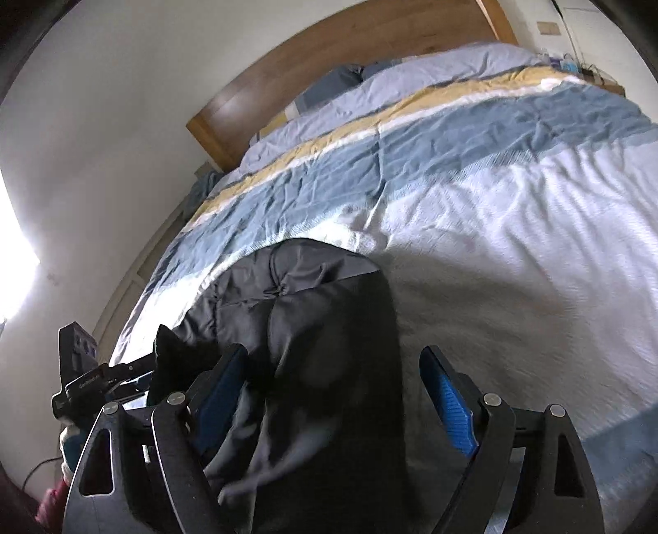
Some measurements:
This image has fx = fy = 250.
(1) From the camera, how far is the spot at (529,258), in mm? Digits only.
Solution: 164
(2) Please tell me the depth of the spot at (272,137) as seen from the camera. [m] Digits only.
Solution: 0.961
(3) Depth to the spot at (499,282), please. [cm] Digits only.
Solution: 17.0
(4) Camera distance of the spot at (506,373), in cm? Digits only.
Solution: 12.8
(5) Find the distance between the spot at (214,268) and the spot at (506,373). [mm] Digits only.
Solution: 533
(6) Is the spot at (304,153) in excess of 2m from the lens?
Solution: No
